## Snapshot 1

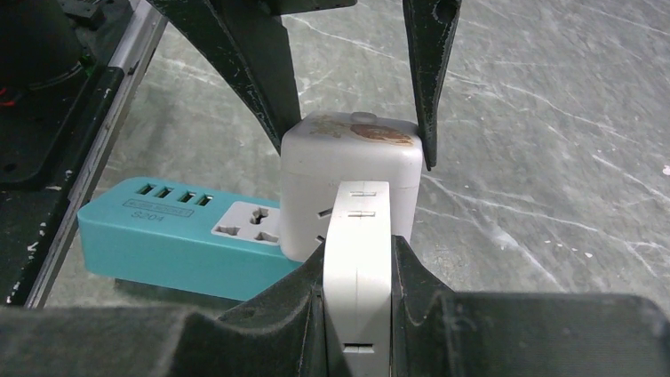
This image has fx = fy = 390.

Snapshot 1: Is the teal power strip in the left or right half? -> left
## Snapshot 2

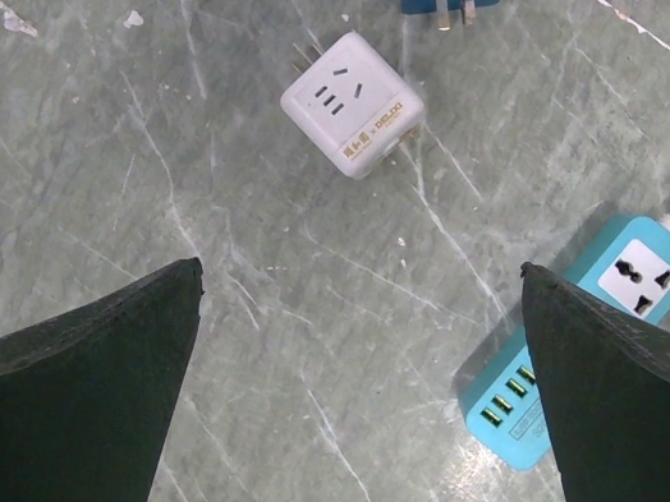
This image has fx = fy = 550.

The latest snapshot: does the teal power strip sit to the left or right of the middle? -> right
